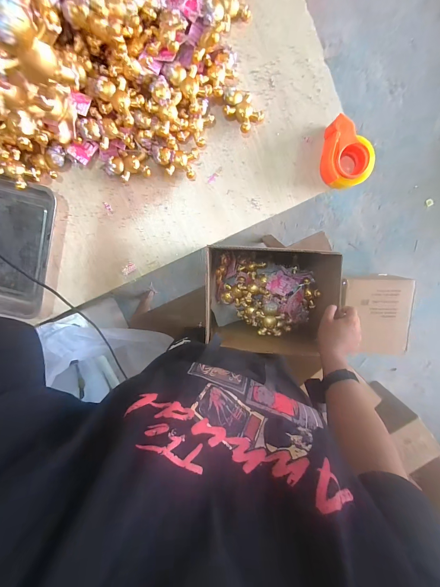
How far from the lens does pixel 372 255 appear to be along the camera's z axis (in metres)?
1.407

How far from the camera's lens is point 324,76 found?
620 mm

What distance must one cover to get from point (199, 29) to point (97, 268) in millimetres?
628

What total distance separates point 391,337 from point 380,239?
527mm

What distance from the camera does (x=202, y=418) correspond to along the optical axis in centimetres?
26.5

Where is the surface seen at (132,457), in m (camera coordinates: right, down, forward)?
(-0.072, 0.134, 0.206)

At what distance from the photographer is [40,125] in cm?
53.7

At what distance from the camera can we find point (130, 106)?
568 mm

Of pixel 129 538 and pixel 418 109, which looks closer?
pixel 129 538

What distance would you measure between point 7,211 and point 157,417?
2.346 feet

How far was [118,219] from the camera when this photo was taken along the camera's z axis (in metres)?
0.673

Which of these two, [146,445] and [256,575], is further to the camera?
[146,445]

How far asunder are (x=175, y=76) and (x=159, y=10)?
0.126m

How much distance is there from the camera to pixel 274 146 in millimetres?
655

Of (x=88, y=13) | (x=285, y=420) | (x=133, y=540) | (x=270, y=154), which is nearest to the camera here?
(x=133, y=540)

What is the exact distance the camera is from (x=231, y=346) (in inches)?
26.58

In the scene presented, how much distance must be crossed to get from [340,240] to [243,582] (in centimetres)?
149.4

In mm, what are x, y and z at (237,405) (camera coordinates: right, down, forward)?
(21, 133, 299)

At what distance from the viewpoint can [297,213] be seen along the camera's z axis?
134.9cm

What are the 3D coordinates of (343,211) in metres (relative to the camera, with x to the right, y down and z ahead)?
(0.668, -0.446, 1.362)

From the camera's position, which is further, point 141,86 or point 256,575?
point 141,86

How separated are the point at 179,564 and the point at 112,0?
824 millimetres

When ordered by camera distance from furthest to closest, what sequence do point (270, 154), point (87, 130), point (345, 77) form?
point (345, 77), point (270, 154), point (87, 130)
